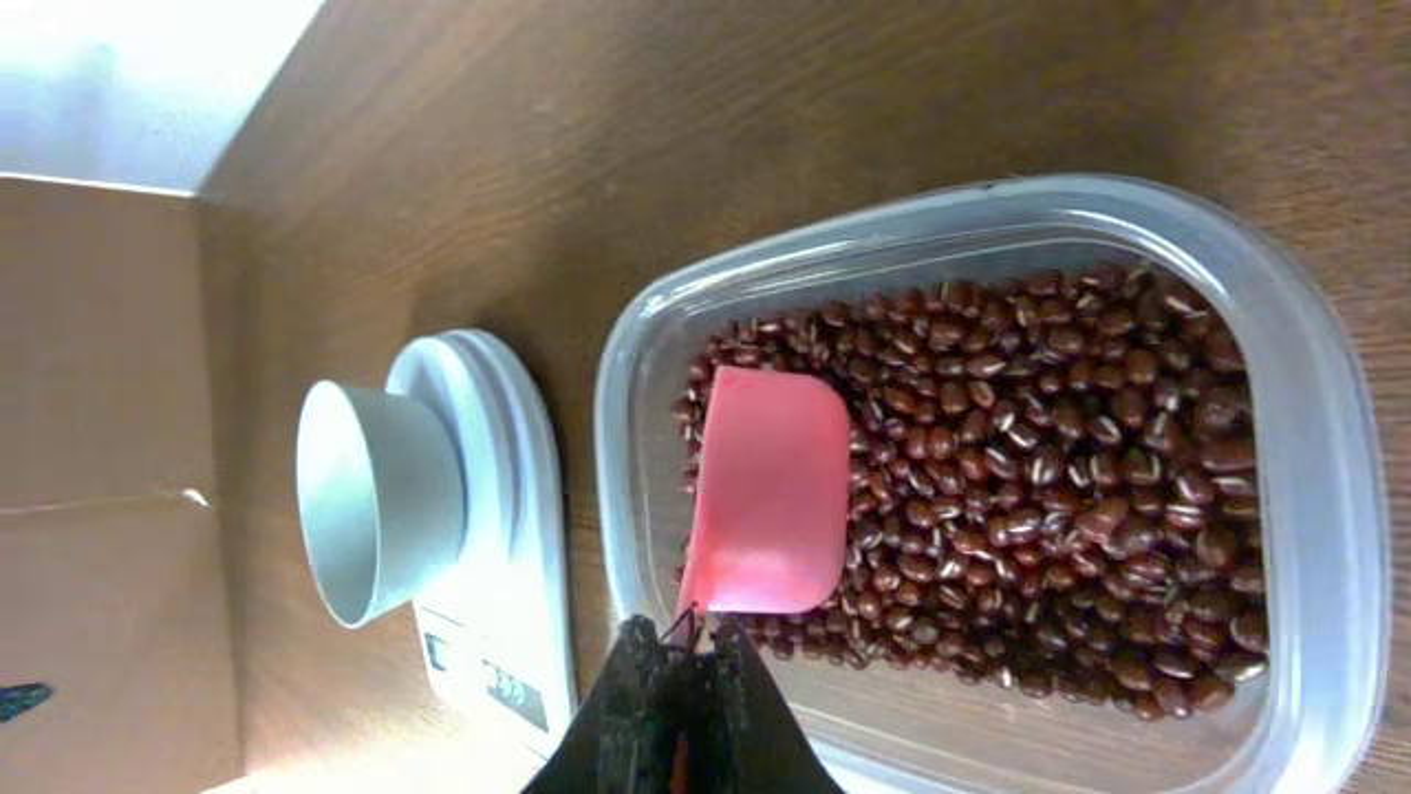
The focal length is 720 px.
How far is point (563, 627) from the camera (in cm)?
34.3
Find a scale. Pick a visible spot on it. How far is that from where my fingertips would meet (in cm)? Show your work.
Where the fingertips would meet: pixel (698, 659), depth ≈ 9.5 cm
Scale: pixel (492, 607), depth ≈ 36.5 cm
Forward = object depth − fingertip depth = 36.5 − 9.5 = 27.0 cm
Right of the fingertips ≈ -10.5 cm
Down from the fingertips ≈ 7.3 cm
Distance = √(forward² + right² + down²) = √(27.0² + (-10.5)² + 7.3²) = 29.9 cm
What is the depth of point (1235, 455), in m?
0.12
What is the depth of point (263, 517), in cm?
80.9
